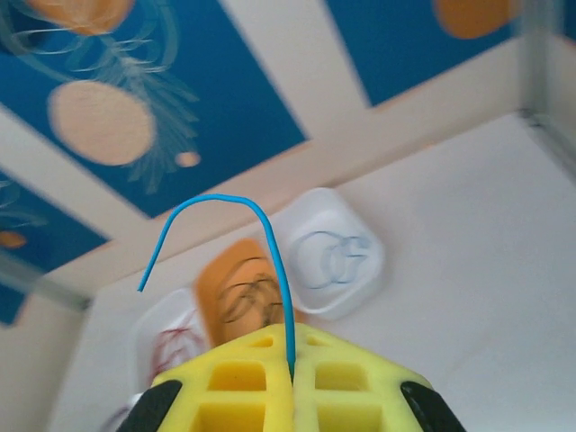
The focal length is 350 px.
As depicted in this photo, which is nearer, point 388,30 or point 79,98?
point 388,30

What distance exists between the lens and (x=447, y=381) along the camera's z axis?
1.471ft

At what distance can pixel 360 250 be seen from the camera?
62.6 cm

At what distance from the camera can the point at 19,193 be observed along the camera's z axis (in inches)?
28.62

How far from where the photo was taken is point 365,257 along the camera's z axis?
61.2cm

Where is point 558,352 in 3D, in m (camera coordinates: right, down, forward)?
(0.318, 0.160, 0.410)

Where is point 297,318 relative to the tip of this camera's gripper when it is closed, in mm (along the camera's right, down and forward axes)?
(17, 131, 477)

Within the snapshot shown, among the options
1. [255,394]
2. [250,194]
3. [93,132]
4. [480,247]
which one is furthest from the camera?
[250,194]

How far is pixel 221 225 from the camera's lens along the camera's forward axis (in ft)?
2.775

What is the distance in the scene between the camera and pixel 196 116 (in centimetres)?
63.1

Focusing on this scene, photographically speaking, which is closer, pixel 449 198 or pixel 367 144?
pixel 449 198

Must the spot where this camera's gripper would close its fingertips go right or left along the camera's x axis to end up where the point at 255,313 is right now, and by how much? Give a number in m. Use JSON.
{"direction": "left", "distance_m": 0.059}

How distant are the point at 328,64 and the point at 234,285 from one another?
17.95 inches

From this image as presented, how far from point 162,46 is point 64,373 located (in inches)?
33.77

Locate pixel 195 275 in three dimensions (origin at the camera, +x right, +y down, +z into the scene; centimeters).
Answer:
(-20.9, 13.8, 81.7)

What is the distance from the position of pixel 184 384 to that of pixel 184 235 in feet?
2.725

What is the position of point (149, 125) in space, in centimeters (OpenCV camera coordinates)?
(-24.6, -16.3, 63.6)

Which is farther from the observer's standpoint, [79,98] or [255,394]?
[79,98]

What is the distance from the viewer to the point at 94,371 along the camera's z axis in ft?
2.630

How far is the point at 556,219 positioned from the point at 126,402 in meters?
0.817

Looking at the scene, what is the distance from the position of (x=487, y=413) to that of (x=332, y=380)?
45.1 cm

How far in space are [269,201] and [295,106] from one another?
9.37 inches

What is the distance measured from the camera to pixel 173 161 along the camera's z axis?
699 mm

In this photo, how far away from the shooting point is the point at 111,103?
1.964ft

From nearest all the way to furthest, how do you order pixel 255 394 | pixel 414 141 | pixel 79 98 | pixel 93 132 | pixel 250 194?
pixel 255 394 → pixel 79 98 → pixel 93 132 → pixel 414 141 → pixel 250 194

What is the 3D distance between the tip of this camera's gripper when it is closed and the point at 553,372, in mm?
458

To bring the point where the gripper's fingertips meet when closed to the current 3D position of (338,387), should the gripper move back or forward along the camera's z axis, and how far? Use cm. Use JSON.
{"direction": "back", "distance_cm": 2.1}
